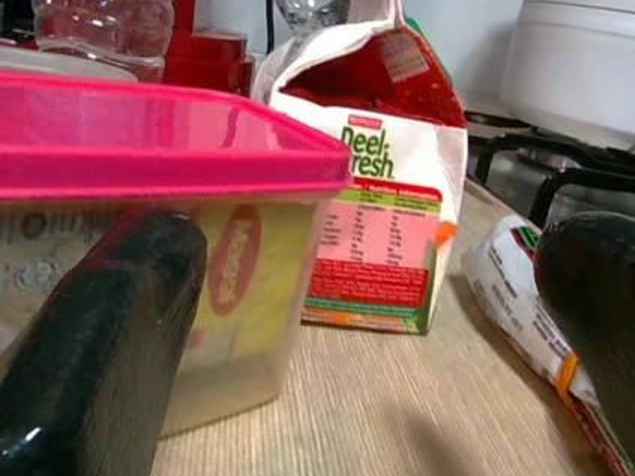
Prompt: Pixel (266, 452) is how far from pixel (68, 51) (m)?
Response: ~0.217 m.

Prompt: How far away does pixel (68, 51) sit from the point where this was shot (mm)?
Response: ~272 mm.

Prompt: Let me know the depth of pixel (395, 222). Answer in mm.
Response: ~182 mm.

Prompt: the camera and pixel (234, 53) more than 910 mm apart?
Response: No.

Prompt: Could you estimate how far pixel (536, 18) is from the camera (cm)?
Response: ~45.5 cm.

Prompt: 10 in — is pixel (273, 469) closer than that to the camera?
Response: Yes.

